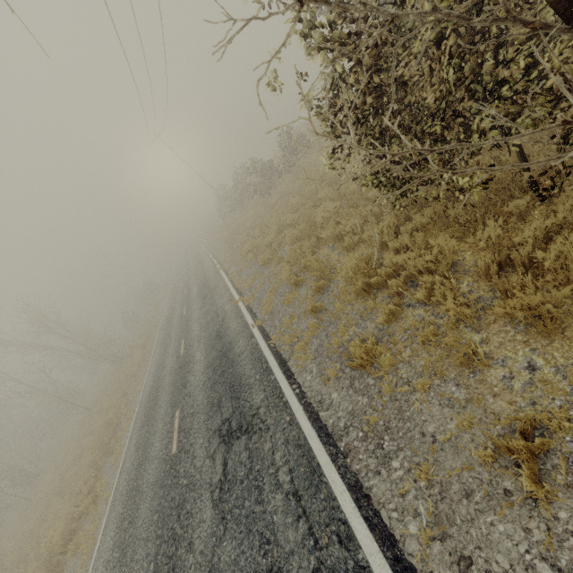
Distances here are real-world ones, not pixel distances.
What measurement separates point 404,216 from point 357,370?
3.73 metres

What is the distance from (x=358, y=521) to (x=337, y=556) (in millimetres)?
424

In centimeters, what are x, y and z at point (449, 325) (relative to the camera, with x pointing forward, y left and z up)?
(399, -227, -54)

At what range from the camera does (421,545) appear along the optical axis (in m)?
2.83

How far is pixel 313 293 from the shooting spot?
25.0ft

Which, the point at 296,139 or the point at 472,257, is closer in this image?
the point at 472,257

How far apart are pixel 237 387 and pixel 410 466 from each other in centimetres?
475

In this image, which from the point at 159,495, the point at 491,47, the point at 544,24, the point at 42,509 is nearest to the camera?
the point at 544,24

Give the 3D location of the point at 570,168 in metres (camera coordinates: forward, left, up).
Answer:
(3.64, -3.61, 1.50)

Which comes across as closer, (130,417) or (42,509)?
(130,417)

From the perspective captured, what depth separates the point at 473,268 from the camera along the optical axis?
4.49 metres

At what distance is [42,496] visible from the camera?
17.3m

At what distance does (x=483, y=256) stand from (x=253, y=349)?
5.83 meters

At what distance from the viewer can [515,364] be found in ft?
10.5

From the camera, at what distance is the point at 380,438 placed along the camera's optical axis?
3.85 metres

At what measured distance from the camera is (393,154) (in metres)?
2.19

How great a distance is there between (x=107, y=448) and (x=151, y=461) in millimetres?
6343

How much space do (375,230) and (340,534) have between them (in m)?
5.31

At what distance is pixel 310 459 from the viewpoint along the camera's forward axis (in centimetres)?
429

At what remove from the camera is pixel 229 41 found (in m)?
2.27

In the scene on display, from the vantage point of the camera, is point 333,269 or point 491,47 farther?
point 333,269

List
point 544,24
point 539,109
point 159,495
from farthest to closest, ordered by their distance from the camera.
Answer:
1. point 159,495
2. point 539,109
3. point 544,24
